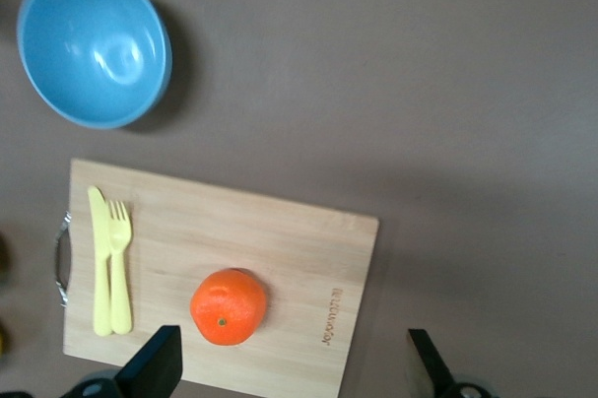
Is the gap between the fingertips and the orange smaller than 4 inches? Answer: nope
